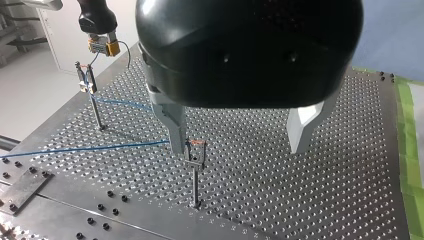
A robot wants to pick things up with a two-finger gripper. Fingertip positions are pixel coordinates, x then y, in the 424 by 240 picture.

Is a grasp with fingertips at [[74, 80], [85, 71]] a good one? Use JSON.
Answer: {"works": true}

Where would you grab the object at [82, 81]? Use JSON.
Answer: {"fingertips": [[74, 84], [96, 70]]}

